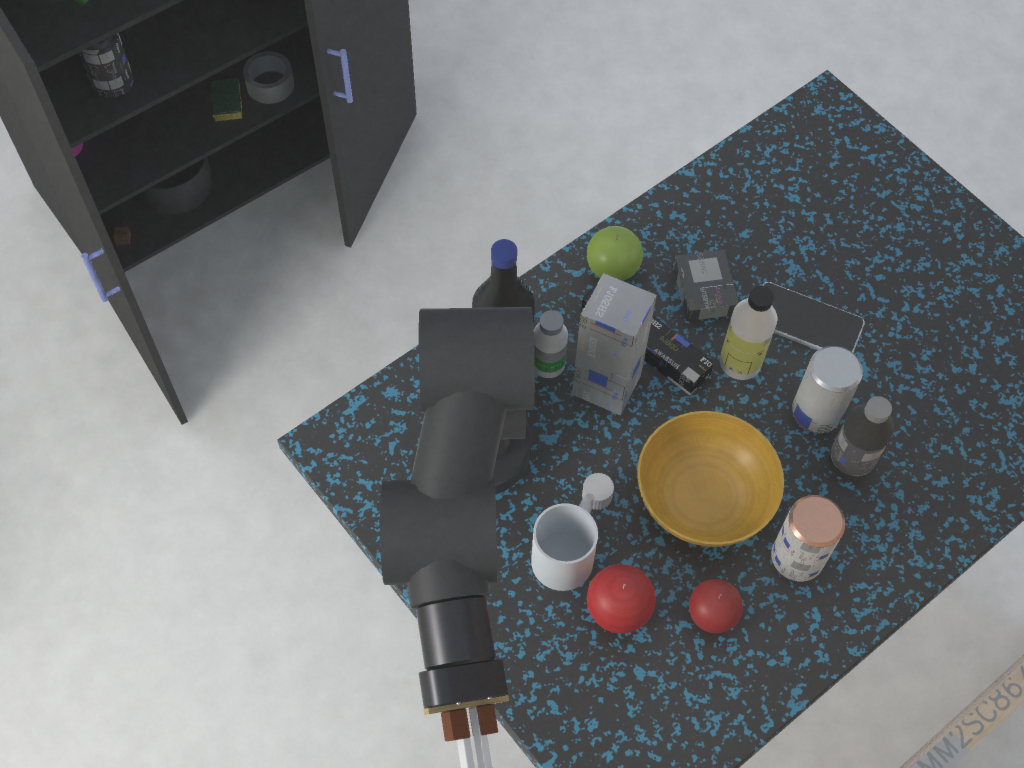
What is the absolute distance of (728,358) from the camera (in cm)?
181.1

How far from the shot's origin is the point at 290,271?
291.8cm

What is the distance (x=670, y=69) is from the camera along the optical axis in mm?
3196

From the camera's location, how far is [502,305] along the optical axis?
1631 mm

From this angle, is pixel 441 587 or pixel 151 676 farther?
pixel 151 676

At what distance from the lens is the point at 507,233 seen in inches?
116.99

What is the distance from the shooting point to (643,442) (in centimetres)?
179.2

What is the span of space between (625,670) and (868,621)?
12.01 inches

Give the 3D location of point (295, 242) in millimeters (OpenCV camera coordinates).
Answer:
(-463, -303, 2953)

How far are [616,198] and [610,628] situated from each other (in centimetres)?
155.9

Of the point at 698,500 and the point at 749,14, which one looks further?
the point at 749,14

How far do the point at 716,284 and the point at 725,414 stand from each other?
0.22 m

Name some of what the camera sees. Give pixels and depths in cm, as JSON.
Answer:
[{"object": "cap", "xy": [599, 489], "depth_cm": 172.8}, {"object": "mug", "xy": [564, 543], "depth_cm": 171.9}]

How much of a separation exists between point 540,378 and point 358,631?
90.7 centimetres

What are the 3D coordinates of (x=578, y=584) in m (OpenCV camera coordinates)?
(0.081, 0.245, 1.689)

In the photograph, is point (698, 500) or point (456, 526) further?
point (698, 500)

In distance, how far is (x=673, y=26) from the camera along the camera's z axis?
325.9 cm

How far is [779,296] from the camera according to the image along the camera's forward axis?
1.89m
